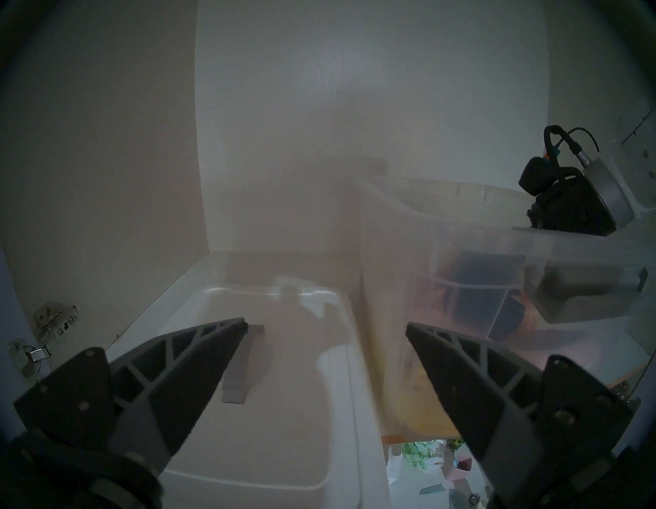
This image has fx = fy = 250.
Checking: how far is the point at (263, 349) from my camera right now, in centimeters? It's roughly 33.0 cm from the lens.
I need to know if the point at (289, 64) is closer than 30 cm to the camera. no
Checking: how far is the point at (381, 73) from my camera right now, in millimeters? Roughly 549 mm from the viewpoint.
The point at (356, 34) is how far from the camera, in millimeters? The point at (356, 34) sits about 513 mm away.
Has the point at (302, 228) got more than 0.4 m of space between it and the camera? yes
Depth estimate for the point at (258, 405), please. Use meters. That's 0.248 m.
